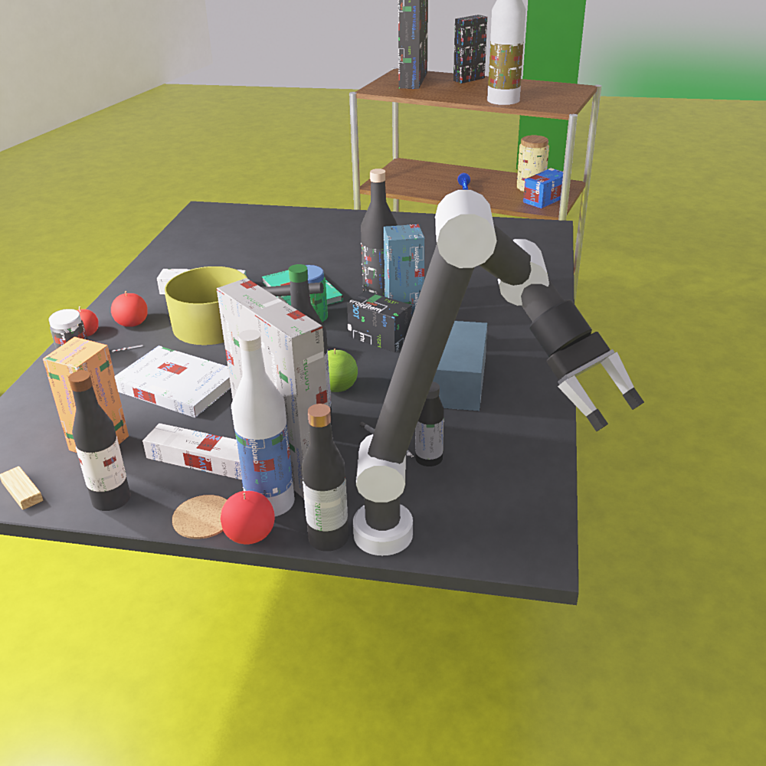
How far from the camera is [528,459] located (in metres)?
1.393

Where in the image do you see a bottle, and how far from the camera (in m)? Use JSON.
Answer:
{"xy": [430, 430], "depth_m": 1.342}

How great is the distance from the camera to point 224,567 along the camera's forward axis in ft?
6.824

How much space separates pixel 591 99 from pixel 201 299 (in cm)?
431.3

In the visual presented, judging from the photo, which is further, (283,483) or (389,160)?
(389,160)

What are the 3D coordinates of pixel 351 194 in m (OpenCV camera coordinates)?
(-0.155, -0.919, 4.124)

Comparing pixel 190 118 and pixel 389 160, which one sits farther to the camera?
pixel 190 118

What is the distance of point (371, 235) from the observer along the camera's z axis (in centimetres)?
172.0

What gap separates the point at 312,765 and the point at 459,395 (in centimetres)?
78.3

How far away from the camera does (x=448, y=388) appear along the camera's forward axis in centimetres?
149.4

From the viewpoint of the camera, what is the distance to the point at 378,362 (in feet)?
5.417

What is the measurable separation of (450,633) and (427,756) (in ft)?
0.999

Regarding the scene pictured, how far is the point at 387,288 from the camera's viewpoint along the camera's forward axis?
1722 millimetres

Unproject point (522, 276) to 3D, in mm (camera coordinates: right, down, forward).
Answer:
(185, -141, 1114)

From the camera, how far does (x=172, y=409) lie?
5.020 feet

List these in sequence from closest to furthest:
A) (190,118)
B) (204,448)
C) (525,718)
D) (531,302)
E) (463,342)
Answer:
1. (531,302)
2. (204,448)
3. (463,342)
4. (525,718)
5. (190,118)

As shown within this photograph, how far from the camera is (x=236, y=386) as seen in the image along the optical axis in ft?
4.482

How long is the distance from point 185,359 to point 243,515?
0.518 metres
